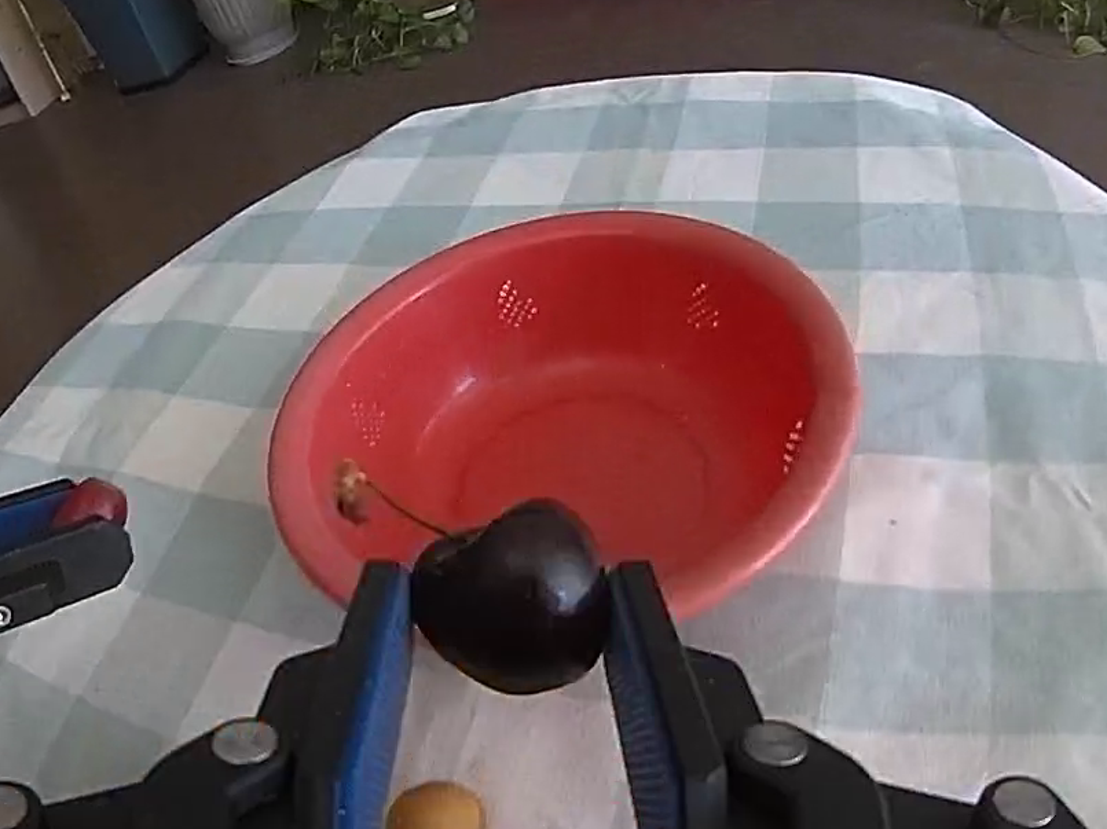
* **the dark cherry at 510,613 grasp width:** 2.8 cm
* **Euclidean the dark cherry at 510,613–the green-and-white checked tablecloth at 1051,407:** 26.8 cm
